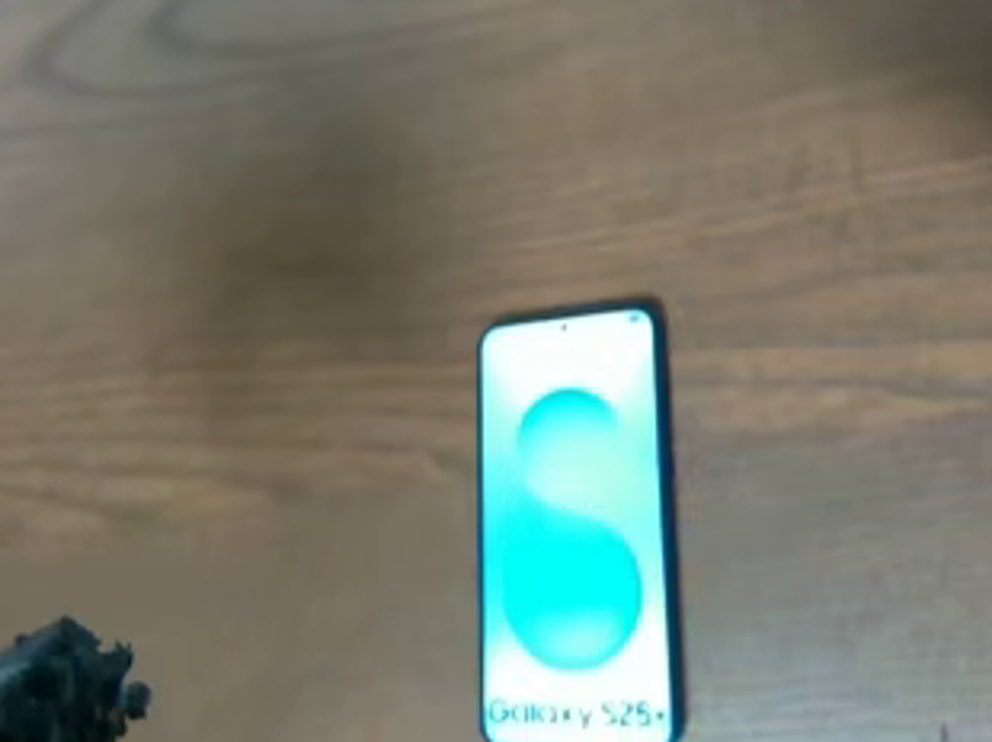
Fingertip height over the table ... 0.28 meters
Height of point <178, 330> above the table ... 0.00 meters
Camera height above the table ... 0.37 meters
